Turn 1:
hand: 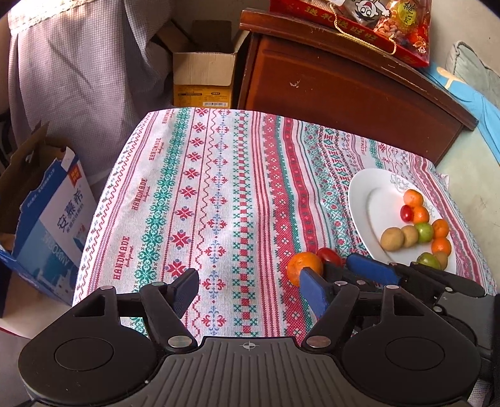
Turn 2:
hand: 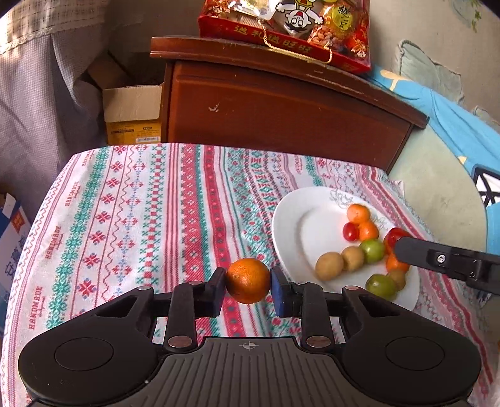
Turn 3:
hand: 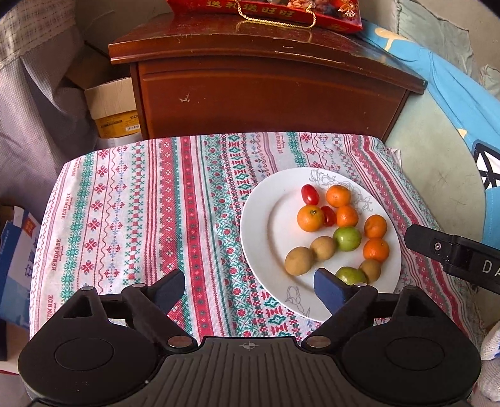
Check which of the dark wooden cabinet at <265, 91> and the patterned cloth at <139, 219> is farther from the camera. The more distant is the dark wooden cabinet.
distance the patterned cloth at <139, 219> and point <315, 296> They're about 21.5 centimeters apart.
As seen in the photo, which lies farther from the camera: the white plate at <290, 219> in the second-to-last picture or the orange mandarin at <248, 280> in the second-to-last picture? The white plate is farther.
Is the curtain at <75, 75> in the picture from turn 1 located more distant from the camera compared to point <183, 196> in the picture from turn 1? Yes.
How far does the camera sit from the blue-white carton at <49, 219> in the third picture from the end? About 30.1 centimeters.
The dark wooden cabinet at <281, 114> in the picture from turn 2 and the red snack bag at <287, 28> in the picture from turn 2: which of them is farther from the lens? The red snack bag, I'd say.
